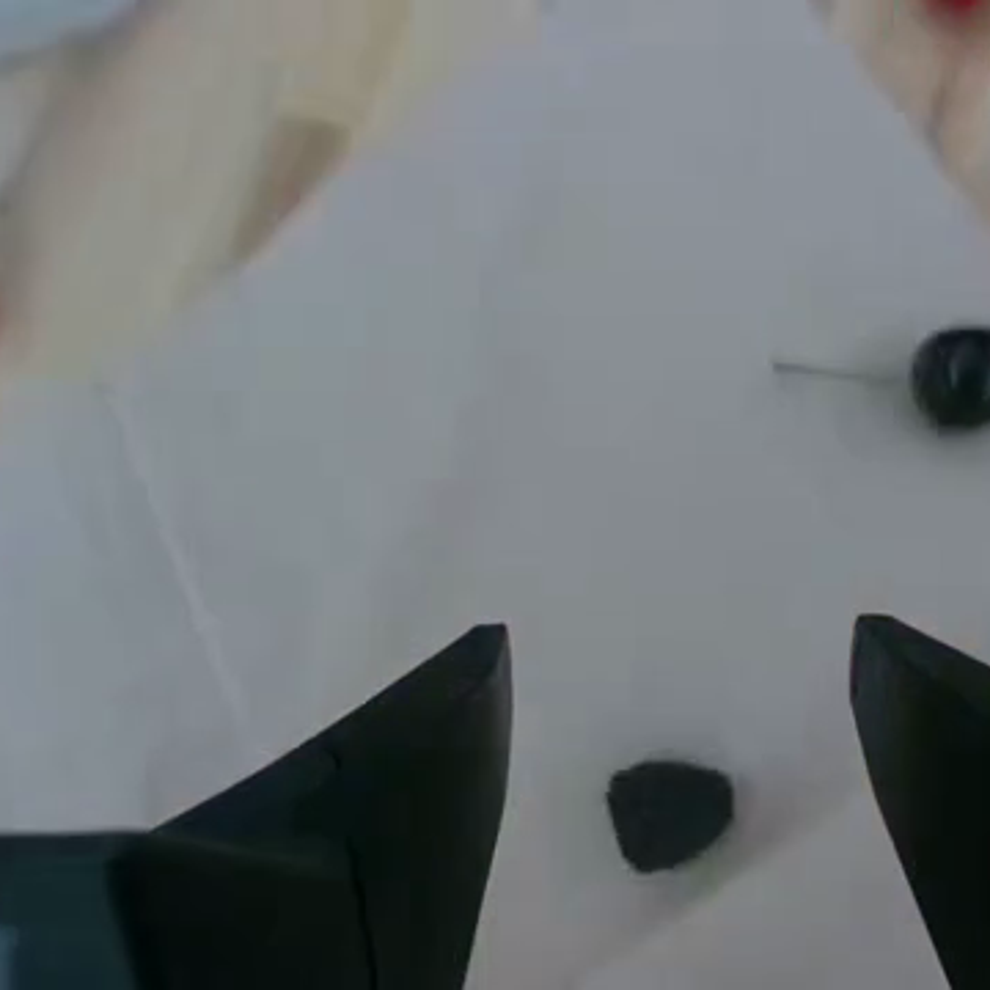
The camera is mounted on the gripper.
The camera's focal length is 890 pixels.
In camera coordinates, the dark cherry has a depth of 19 centimeters.
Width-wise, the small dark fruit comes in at 3 centimeters.
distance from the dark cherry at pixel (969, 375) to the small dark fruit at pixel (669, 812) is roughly 12 centimeters
